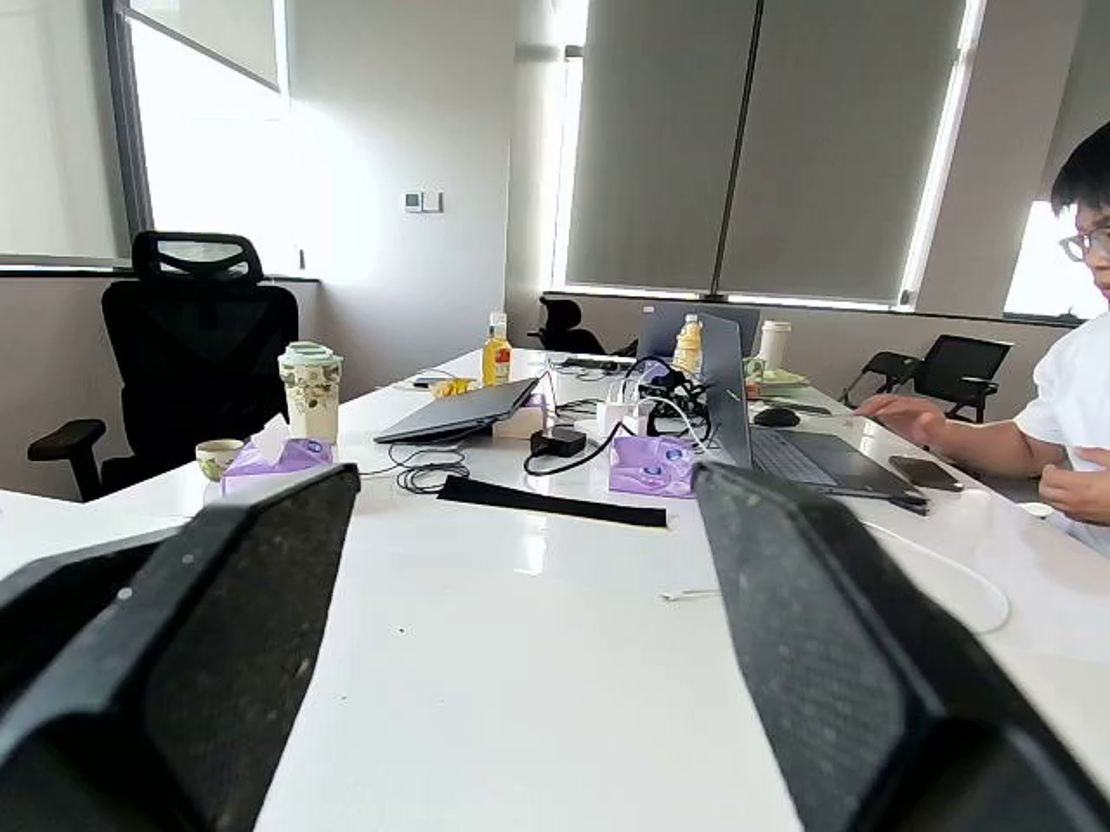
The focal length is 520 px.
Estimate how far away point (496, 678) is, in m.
0.371
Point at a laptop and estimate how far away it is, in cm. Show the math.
Location: (453, 416)
Edge pixels: (377, 435), (526, 400)
Span in pixels = √((526 − 377)² + (435 − 400)²) = 153 px
True span ≈ 25.0 cm
Distance = focal length × true span ÷ span in pixels = 520 × 25.0 ÷ 153 = 85.0 cm
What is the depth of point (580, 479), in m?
0.744
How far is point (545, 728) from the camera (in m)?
0.332
